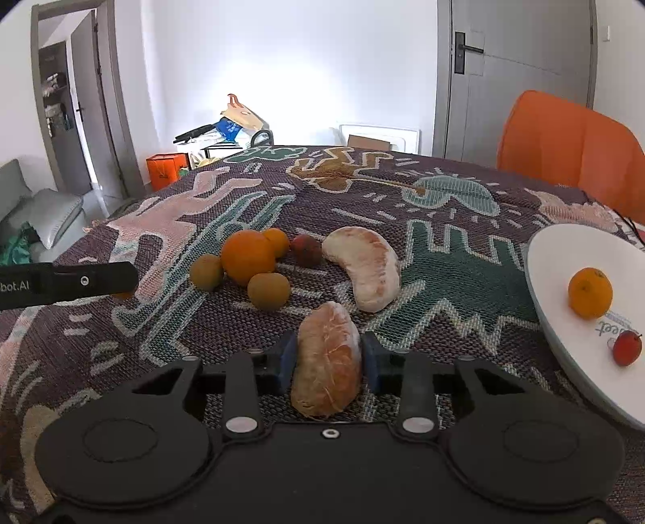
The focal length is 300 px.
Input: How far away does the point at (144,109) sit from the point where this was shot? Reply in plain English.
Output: The point at (144,109) sits 1977 millimeters from the camera.
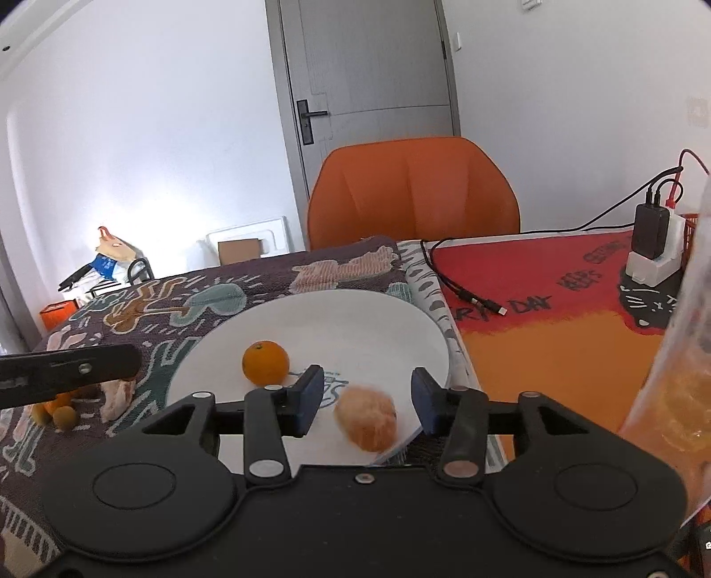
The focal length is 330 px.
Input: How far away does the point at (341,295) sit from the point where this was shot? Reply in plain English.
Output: The point at (341,295) sits 306 millimeters from the camera.
